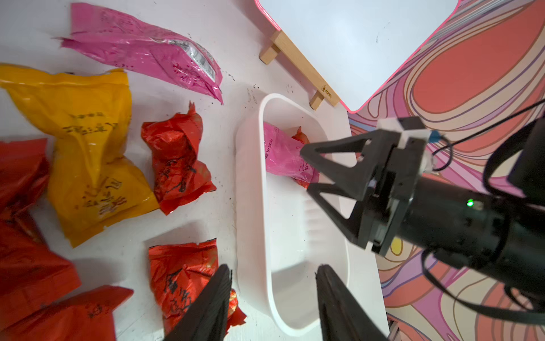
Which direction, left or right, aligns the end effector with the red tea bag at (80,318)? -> Left.
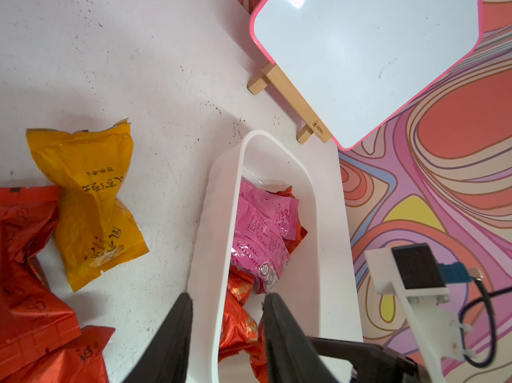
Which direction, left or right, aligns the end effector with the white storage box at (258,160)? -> Right.
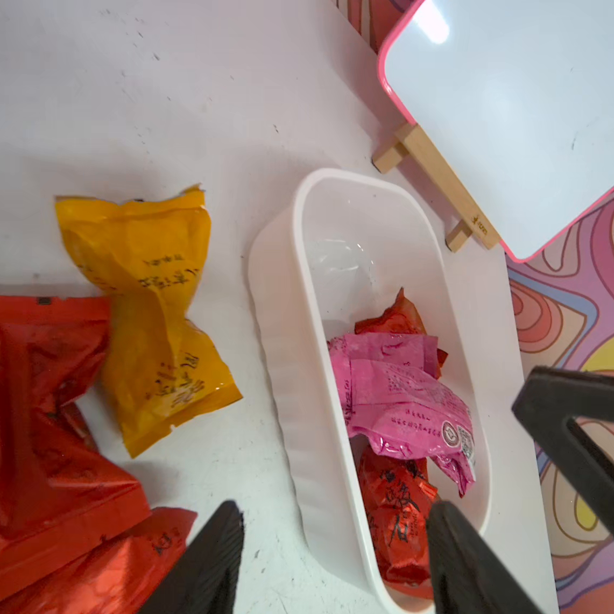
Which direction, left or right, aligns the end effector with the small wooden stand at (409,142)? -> Right.
